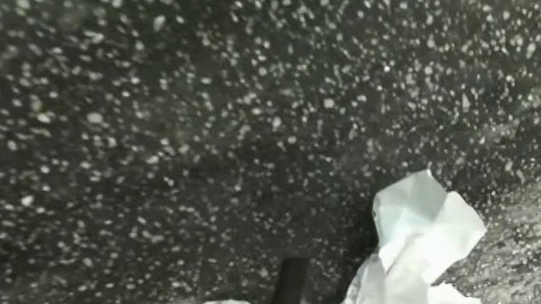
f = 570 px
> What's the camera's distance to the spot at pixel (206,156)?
183 mm
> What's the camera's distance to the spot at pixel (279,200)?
197 mm
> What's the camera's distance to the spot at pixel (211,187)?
189 mm
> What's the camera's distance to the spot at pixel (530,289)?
254 mm
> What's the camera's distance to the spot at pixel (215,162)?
184 mm
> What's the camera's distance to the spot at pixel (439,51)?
179 mm
